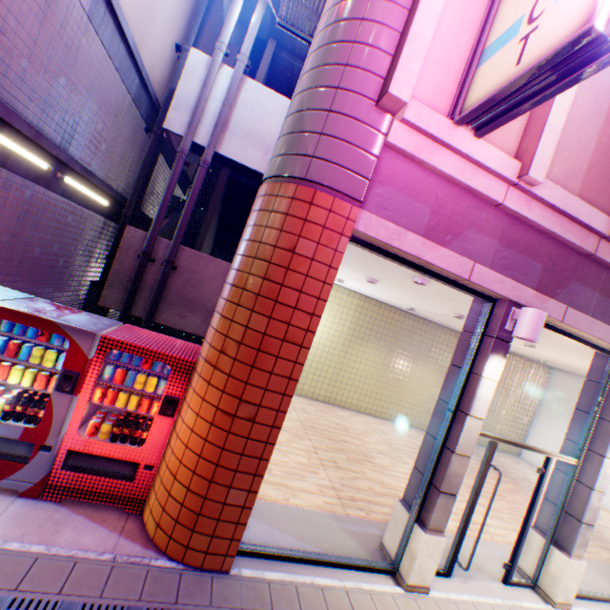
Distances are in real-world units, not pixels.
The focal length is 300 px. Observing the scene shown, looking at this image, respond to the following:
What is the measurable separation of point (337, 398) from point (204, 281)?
6.96 metres

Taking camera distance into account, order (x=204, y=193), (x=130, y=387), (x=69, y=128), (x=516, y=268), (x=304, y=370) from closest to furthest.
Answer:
1. (x=130, y=387)
2. (x=516, y=268)
3. (x=69, y=128)
4. (x=304, y=370)
5. (x=204, y=193)

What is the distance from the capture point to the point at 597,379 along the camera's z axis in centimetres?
539

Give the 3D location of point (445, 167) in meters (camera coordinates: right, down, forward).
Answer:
(1.70, -1.66, 3.68)

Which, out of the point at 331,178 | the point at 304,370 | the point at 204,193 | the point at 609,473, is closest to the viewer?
the point at 331,178

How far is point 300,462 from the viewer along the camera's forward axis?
6.59 metres

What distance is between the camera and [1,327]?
11.4 feet

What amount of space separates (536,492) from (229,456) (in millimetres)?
5126

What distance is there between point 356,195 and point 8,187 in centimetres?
537

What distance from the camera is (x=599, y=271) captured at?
457 centimetres

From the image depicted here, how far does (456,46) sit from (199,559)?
6701mm

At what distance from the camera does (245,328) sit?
3.48m

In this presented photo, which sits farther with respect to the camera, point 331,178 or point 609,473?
point 609,473

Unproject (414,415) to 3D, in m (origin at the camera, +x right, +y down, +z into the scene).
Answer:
(4.56, 4.60, 12.73)

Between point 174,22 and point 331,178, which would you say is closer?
point 331,178

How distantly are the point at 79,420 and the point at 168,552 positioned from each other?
1819 millimetres

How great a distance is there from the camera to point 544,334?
6.62 m

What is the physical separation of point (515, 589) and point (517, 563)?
68cm

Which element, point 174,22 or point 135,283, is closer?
point 135,283

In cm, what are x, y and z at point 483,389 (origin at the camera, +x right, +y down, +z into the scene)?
(250, 118, 427)

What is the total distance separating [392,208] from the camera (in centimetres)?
369

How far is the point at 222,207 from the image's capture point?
11930 millimetres

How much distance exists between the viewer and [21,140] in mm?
4641
